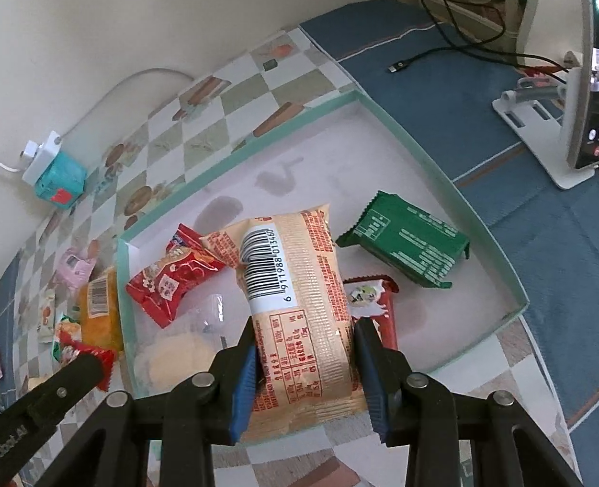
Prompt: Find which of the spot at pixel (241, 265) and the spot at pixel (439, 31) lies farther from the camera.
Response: spot at pixel (439, 31)

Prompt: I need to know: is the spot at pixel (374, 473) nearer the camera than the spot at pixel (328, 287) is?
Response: No

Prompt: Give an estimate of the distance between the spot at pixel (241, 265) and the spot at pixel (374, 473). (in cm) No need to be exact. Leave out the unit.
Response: 16

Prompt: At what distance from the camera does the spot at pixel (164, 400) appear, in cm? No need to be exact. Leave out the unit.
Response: 7

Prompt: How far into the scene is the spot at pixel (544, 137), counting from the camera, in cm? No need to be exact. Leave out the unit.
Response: 19

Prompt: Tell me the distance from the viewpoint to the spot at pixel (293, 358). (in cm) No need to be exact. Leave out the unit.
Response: 10

